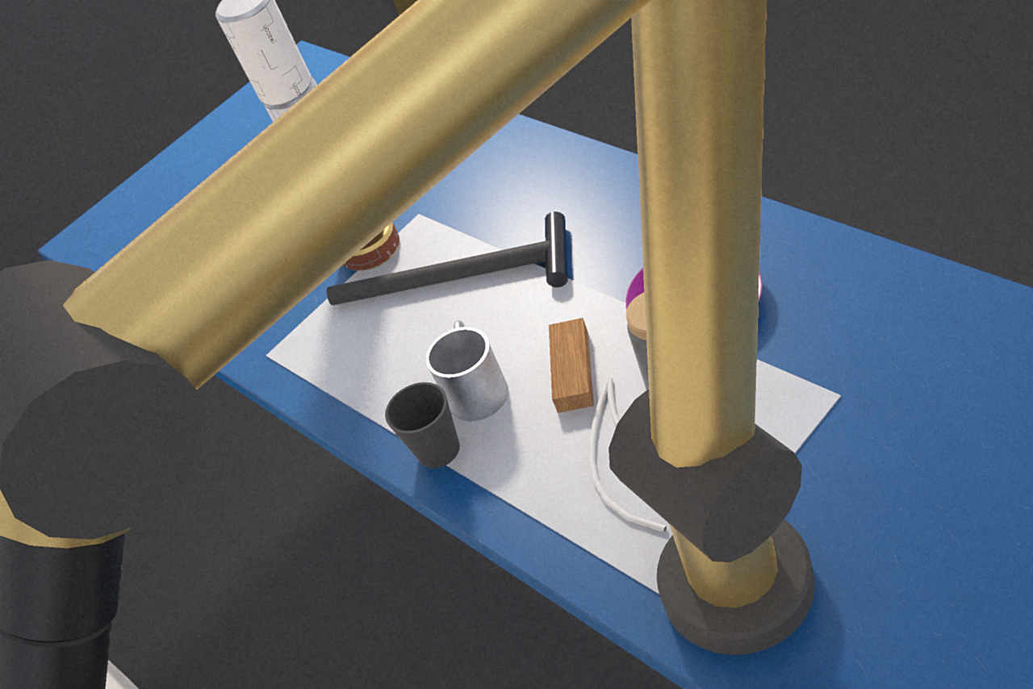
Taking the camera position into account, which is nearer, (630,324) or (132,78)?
(630,324)

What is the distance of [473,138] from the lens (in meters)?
0.66

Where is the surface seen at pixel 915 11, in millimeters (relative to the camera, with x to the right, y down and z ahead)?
(992, -828, 3019)

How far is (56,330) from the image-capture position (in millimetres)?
614

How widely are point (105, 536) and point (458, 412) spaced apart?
71.9 cm

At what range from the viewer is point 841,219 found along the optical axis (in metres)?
2.61

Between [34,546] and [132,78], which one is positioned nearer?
[34,546]

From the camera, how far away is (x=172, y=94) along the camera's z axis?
3.78 metres

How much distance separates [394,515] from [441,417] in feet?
3.85

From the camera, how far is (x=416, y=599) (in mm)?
2257

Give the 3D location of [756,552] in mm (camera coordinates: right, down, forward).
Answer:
(204, 177, 1032)

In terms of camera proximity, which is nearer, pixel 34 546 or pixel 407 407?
pixel 34 546

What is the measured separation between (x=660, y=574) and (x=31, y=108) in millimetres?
3487

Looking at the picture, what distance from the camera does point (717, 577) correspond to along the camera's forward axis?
1.04 m

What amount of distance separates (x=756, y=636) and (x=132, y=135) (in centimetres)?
309.6

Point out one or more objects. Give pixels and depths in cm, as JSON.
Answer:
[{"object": "can", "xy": [265, 49], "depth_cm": 135.2}, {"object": "block", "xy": [570, 365], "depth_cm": 134.2}]

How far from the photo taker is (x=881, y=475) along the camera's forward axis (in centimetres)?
116.9

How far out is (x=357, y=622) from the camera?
7.411ft
